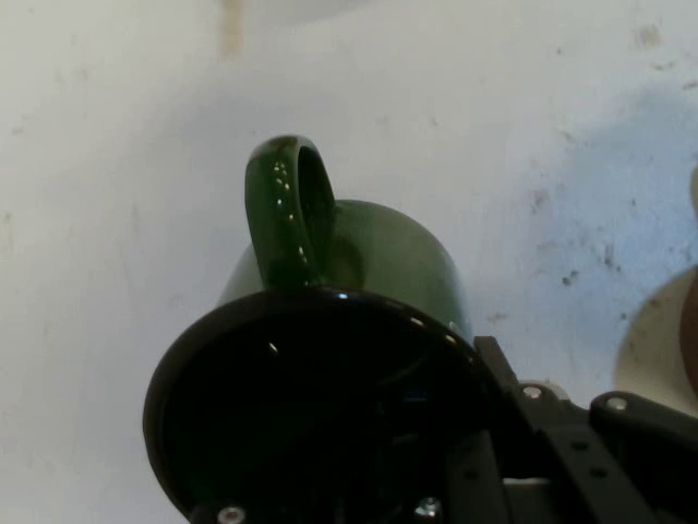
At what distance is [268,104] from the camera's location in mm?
294

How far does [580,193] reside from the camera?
9.97 inches

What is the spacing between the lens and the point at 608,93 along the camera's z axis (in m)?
0.257

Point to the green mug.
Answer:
[360, 274]

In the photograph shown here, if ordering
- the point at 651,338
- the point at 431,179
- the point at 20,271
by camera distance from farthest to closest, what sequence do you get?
1. the point at 20,271
2. the point at 431,179
3. the point at 651,338

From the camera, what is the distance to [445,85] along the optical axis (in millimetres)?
274

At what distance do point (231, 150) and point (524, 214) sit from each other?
130 mm

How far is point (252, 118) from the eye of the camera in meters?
0.295

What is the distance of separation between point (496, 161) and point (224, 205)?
118 millimetres

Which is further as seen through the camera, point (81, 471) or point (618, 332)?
point (81, 471)

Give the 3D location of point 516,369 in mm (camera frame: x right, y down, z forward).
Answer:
(63, 41, 249)

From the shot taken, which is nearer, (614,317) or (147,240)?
(614,317)

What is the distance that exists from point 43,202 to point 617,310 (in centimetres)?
25.8

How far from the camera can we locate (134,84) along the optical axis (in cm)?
31.4

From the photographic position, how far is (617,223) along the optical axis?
24.8 centimetres

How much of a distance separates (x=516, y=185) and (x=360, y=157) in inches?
2.57

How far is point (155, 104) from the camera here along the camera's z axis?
0.309m

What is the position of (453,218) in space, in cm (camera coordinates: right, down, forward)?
(4.2, -1.7, 26.4)
